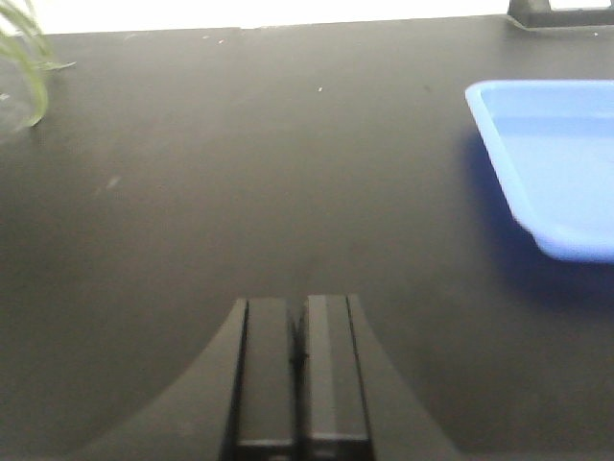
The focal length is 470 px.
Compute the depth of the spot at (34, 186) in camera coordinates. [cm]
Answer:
42 cm.
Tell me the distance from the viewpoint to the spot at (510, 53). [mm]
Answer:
636 mm.
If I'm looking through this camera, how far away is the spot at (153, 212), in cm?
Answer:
38 cm.
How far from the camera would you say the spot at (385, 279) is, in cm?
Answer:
30 cm.
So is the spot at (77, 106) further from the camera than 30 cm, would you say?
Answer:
Yes.
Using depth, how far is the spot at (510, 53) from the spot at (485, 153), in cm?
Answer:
29 cm.
